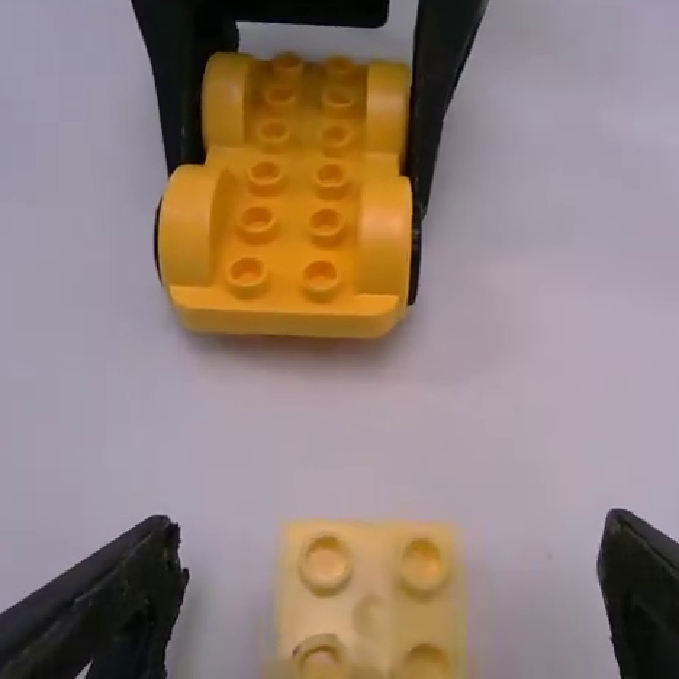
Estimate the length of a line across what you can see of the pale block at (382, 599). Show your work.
Actual size ≈ 3.1 cm
Opposite edges: (276, 599), (463, 599)
Size in the image = 463 - 276 = 187 px
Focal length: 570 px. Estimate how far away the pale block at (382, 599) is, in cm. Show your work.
Distance = focal length × actual size / size in the image = 570 × 3.1 / 187 = 9.4 cm
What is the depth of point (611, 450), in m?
0.140
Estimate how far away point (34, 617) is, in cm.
6.2
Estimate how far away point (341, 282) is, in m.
0.129
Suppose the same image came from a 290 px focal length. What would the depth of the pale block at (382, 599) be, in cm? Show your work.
Distance = focal length × actual size / size in the image = 290 × 3.1 / 187 = 4.8 cm
